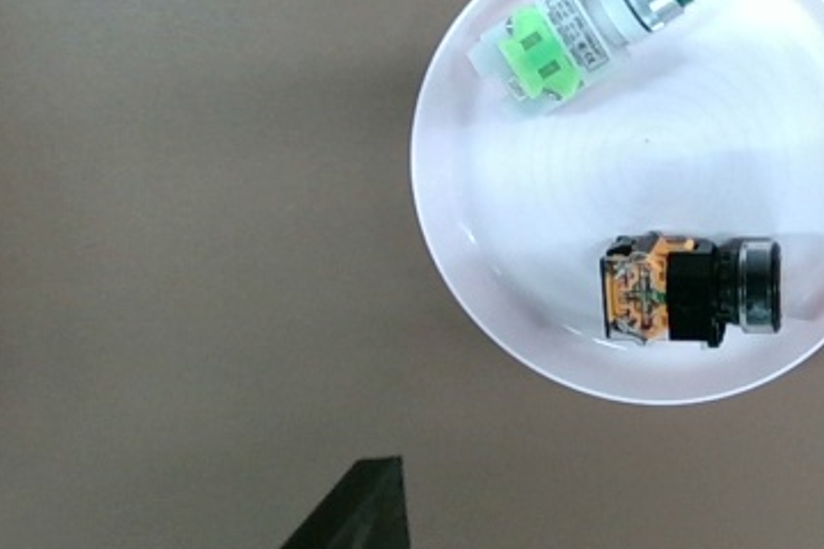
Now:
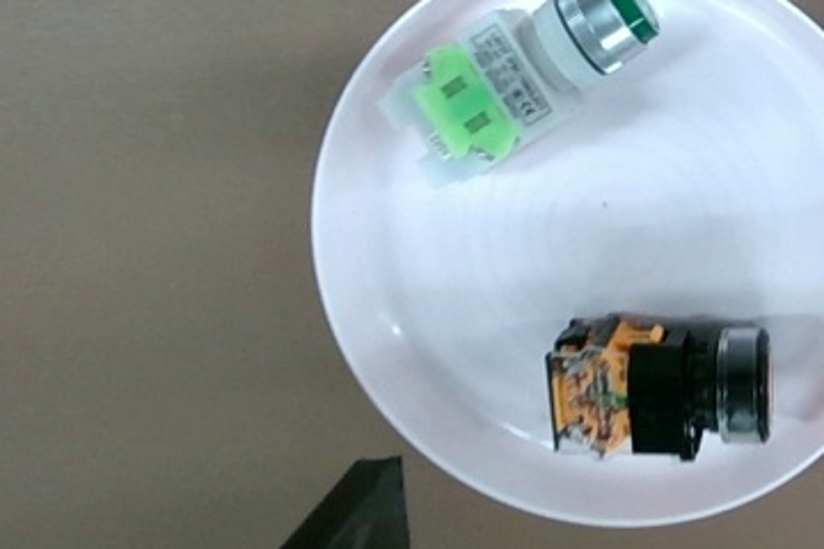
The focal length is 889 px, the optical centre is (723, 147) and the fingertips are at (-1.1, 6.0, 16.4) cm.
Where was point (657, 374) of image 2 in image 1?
[690, 274]
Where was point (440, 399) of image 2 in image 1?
[509, 299]
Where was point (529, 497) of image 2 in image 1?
[581, 379]
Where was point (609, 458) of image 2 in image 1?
[650, 344]
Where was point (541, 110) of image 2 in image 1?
[600, 59]
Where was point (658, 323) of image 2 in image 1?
[689, 238]
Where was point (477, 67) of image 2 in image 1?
[550, 24]
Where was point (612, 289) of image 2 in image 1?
[651, 211]
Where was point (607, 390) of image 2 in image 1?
[650, 287]
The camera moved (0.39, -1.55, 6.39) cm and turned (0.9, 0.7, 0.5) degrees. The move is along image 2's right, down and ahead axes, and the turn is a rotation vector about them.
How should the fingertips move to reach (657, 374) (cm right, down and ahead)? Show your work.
Match in image 1: (690, 274)
Lens distortion: small
Without the rotation = (690, 274) rotated by (-0.9, -0.7, -0.5) degrees = (680, 289)
Disparity in y = 289 - 374 = -85 px
Pixels from centre = 289 - 147 = 142 px
Depth = (focal length × move down - pixels from centre × move ahead) / disparity = (889 × (-1.55) - 142 × 6.39) / (-85) = (-1377.95 - 907.38) / (-85) = -2285.33 / (-85) = 26.9 cm
Right of the camera = (x - centre x) × depth / focal length = (657 - 723) × 26.9 / 889 = -2.0 cm
Down from the camera = (y - centre y) × depth / focal length = (374 - 147) × 26.9 / 889 = 6.9 cm
From the fingertips = (right, down, depth) - fingertips = (-2.0, 6.9, 26.9) - (-1.1, 6.0, 16.4) = (-0.9, 0.9, 10.5) cm
Between the fingers? no
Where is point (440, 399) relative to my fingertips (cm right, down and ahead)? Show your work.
Match in image 1: (509, 299)
Lens distortion: small
Without the rotation = (509, 299) rotated by (-0.9, -0.7, -0.5) degrees = (498, 316)
Disparity in y = 316 - 399 = -83 px
Pixels from centre = 316 - 147 = 169 px
Depth = (focal length × move down - pixels from centre × move ahead) / disparity = (889 × (-1.55) - 169 × 6.39) / (-83) = (-1377.95 - 1079.91) / (-83) = -2457.86 / (-83) = 29.6 cm
Right of the camera = (x - centre x) × depth / focal length = (440 - 723) × 29.6 / 889 = -9.4 cm
Down from the camera = (y - centre y) × depth / focal length = (399 - 147) × 29.6 / 889 = 8.4 cm
From the fingertips = (right, down, depth) - fingertips = (-9.4, 8.4, 29.6) - (-1.1, 6.0, 16.4) = (-8.3, 2.4, 13.2) cm
Between the fingers? no
